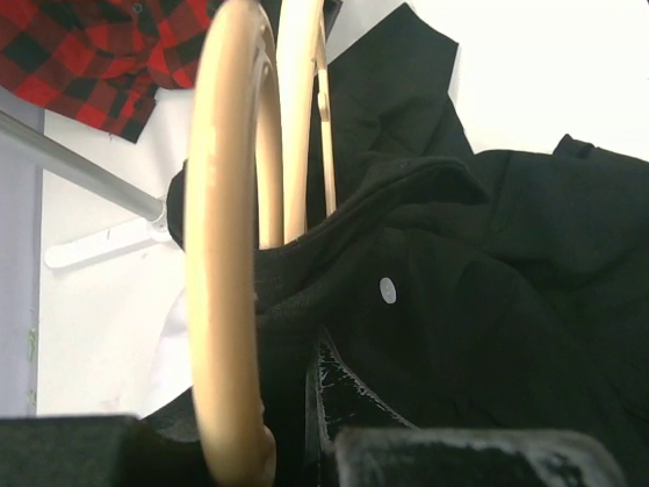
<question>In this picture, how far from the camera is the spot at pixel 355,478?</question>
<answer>3 cm</answer>
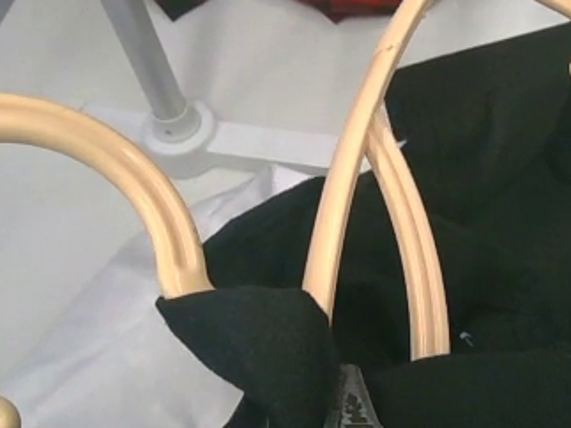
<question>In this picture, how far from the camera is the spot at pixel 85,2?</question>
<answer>66 cm</answer>
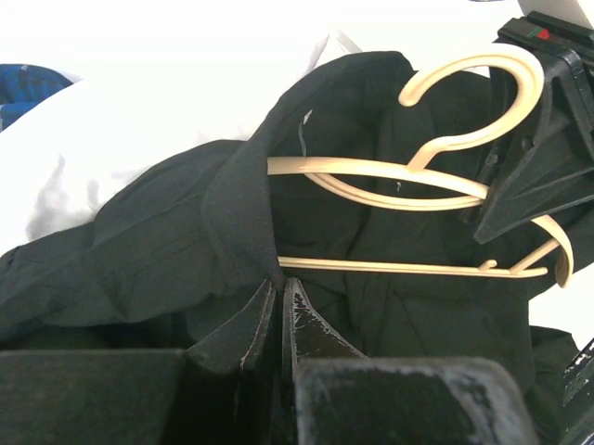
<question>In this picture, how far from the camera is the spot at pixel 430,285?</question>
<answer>29 cm</answer>
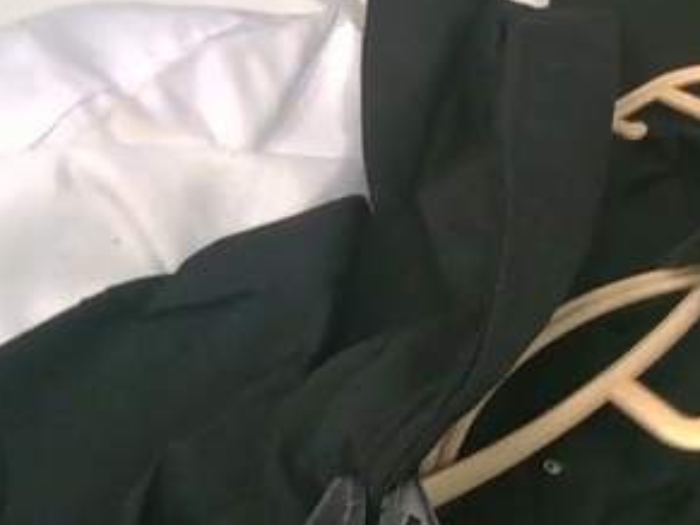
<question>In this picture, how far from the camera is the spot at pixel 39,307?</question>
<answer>30 cm</answer>
